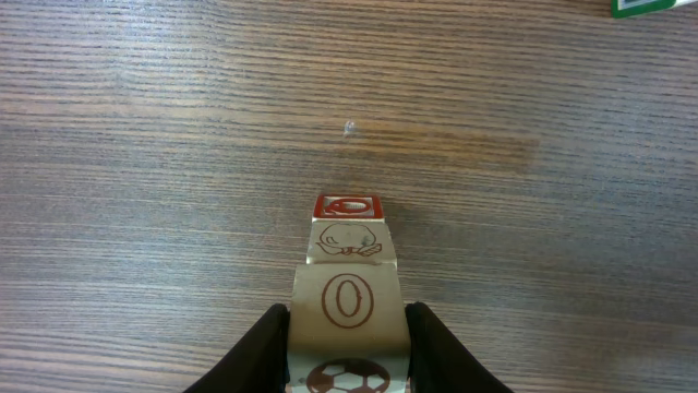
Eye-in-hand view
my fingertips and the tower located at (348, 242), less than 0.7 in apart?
No
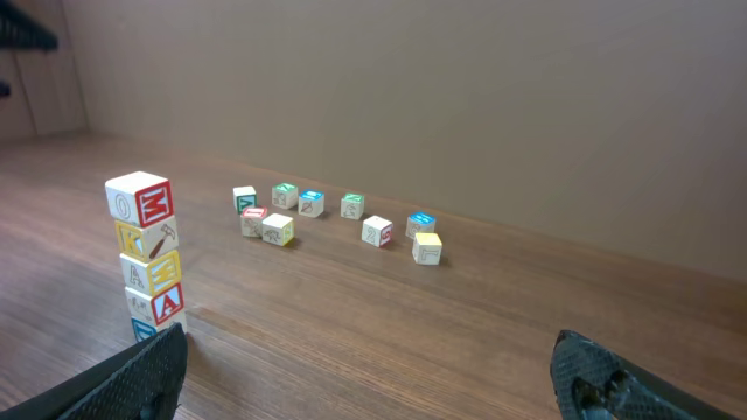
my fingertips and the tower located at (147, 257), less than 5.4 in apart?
No
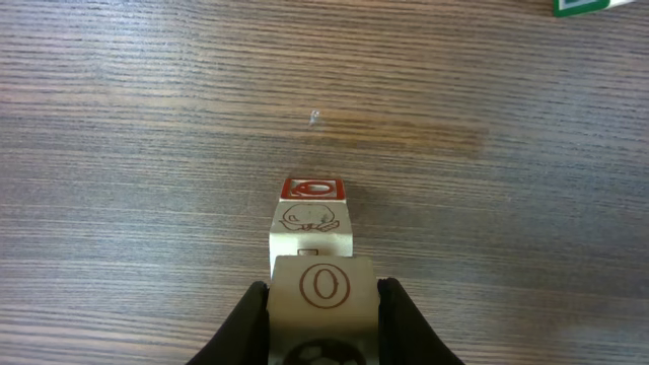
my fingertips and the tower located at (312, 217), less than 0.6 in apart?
No
